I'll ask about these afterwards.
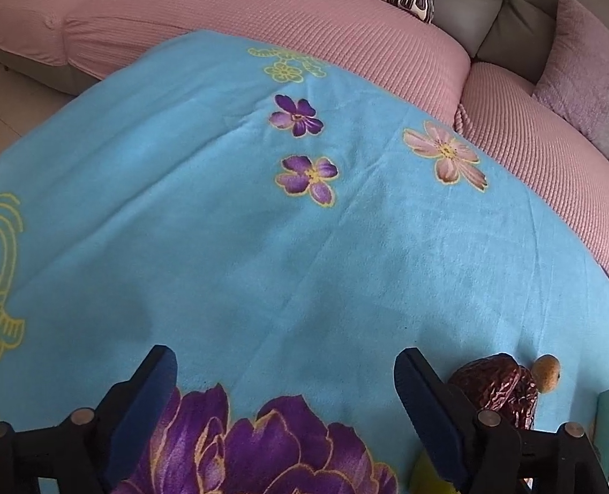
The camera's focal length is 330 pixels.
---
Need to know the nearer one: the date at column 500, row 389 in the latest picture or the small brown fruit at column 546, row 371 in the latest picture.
The date is the nearer one.
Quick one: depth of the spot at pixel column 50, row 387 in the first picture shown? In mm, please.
Roughly 104 mm.
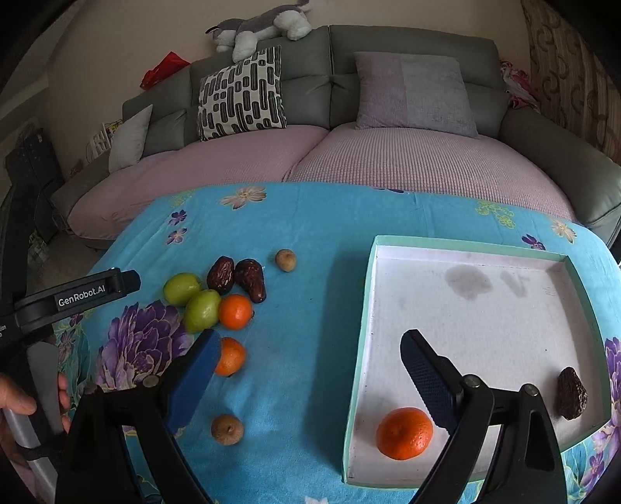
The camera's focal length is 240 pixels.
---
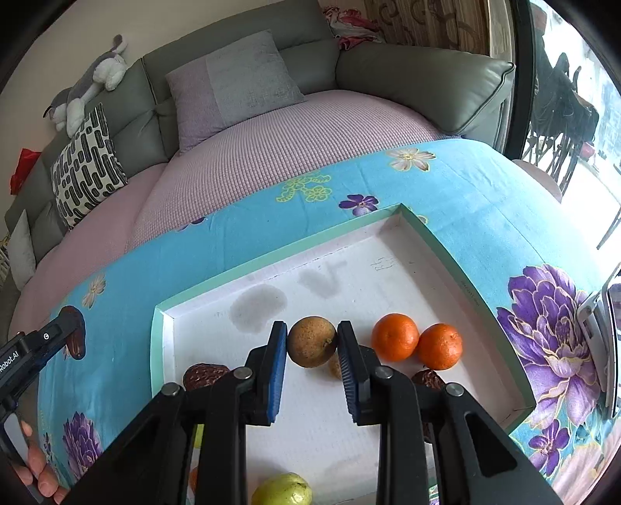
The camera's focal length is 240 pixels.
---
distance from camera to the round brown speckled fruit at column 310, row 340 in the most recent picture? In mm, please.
The camera is 112 mm from the round brown speckled fruit at column 310, row 340 in the most recent picture.
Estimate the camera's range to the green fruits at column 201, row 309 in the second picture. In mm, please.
Its depth is about 215 mm.
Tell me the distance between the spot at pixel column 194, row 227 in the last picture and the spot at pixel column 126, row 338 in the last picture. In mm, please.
Approximately 196 mm.
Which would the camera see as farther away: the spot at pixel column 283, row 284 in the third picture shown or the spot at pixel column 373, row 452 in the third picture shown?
The spot at pixel column 283, row 284 in the third picture shown.
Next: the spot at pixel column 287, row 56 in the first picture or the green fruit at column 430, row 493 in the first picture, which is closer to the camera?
Closer: the green fruit at column 430, row 493 in the first picture
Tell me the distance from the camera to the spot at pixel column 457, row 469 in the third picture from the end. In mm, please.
The spot at pixel column 457, row 469 in the third picture from the end sits about 63 mm away.
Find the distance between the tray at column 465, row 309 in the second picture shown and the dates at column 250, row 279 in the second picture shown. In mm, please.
It's about 222 mm.
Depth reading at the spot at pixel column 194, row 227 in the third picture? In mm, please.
Somewhere near 334 mm.
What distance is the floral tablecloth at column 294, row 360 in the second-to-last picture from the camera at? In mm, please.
193 mm.
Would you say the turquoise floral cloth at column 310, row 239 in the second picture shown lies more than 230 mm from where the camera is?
Yes
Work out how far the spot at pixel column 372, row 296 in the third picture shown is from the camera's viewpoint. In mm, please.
It's 205 mm away.
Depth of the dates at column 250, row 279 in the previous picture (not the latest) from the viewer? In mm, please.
Depth: 242 mm.
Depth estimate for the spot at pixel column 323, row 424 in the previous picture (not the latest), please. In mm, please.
151 mm.
